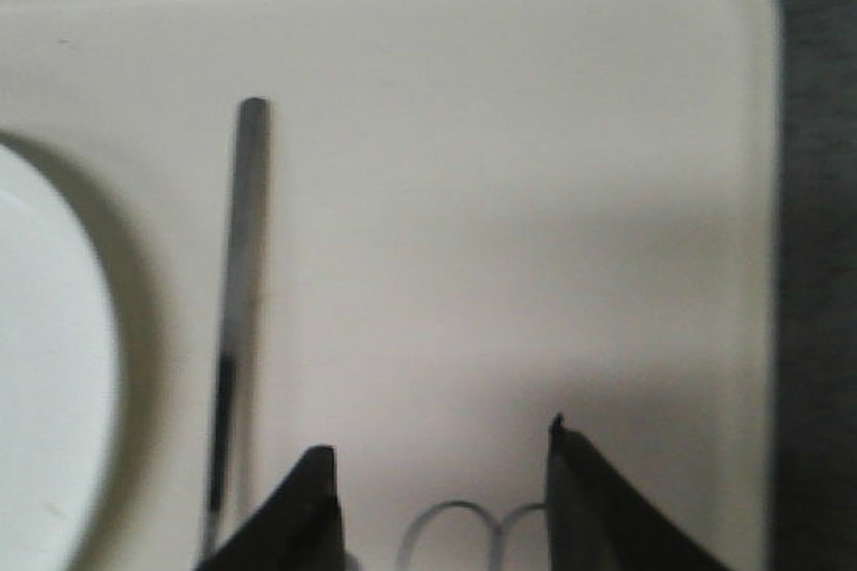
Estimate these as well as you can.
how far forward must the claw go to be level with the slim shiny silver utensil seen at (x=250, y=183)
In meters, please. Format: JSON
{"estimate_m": 0.13}
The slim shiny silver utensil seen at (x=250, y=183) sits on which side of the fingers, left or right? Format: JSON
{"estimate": "left"}
